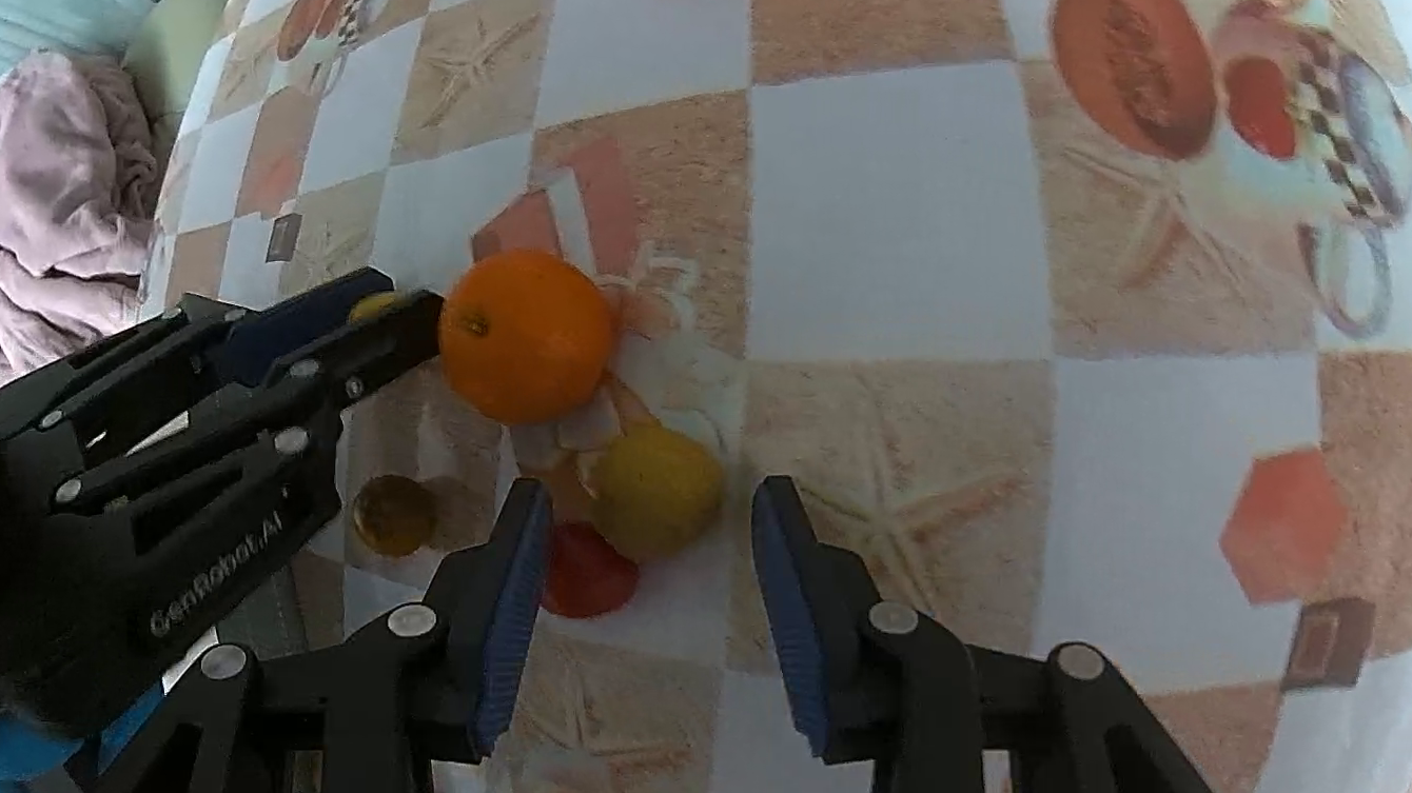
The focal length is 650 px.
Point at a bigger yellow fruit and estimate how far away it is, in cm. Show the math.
Location: (659, 490)
Edge pixels: (610, 543), (695, 439)
Size in pixels = sqrt((695 - 610)^2 + (543 - 439)^2) = 134 px
Physical size: about 2.5 cm
Distance from the camera = focal length * physical size / size in pixels = 650 * 2.5 / 134 = 12.1 cm
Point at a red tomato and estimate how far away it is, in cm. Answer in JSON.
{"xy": [585, 569], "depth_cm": 12.9}
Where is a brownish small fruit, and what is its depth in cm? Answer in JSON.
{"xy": [393, 512], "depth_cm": 15.5}
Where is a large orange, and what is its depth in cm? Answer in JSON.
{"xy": [525, 347], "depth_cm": 13.1}
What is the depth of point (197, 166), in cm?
28.7
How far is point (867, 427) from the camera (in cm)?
12.0
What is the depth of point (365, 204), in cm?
20.5
